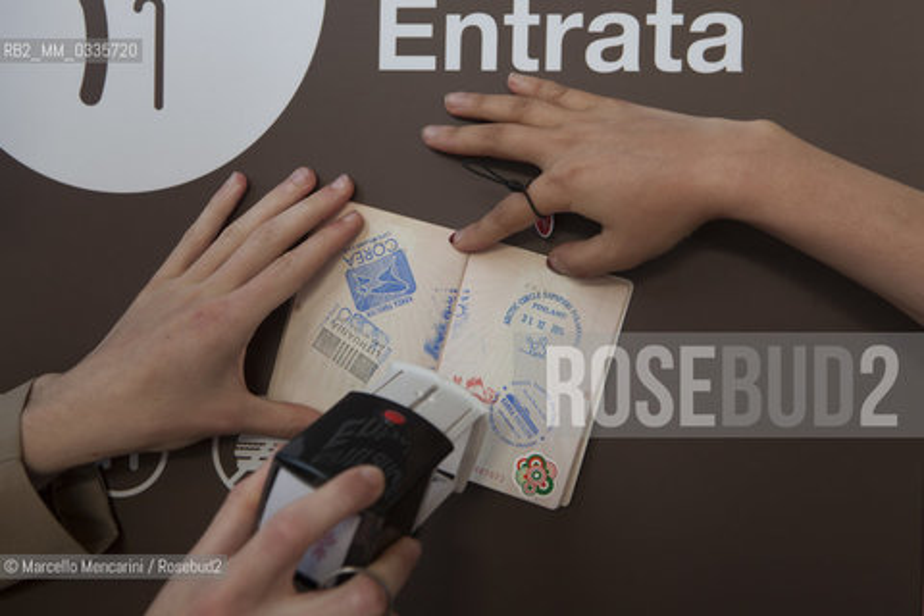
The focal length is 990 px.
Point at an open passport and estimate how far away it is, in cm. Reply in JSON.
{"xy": [459, 339], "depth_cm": 55.3}
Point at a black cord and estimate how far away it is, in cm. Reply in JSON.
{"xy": [503, 181], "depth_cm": 54.7}
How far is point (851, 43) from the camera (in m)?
0.546
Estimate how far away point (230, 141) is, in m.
0.574
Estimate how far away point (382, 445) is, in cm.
45.3
